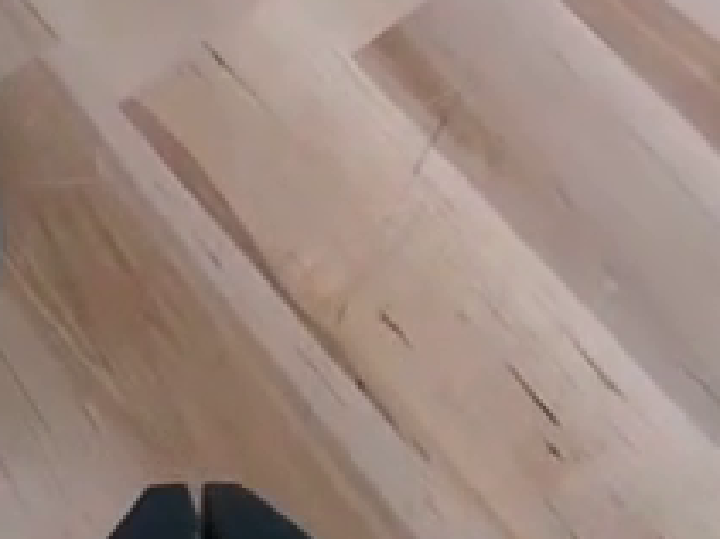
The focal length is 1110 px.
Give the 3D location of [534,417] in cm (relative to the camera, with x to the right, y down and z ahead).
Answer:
(3.3, 3.0, 23.0)

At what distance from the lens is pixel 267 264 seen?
0.233 m

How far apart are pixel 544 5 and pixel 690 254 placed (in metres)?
0.063

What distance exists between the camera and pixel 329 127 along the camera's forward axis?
0.245m

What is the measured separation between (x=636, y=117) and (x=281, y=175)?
0.247 feet

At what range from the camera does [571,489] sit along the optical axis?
22.7cm

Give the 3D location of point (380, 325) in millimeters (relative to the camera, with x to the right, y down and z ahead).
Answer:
(3, 12, 232)

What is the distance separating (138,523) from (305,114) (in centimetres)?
16.3

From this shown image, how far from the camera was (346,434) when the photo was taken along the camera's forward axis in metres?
0.223

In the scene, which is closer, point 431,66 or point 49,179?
point 49,179

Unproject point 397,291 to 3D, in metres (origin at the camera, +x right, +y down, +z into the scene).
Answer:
(0.007, 0.005, 0.235)

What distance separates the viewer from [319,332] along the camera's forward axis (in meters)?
0.230

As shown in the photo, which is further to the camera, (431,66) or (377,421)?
(431,66)

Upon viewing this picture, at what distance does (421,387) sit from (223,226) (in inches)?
2.05

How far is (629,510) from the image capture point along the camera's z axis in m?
0.227

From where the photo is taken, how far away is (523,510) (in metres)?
0.224

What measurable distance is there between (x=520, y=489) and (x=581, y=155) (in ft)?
0.237

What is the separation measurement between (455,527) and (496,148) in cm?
8.0

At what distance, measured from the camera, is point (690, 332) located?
24.1 centimetres

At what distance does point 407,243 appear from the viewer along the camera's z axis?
239 millimetres
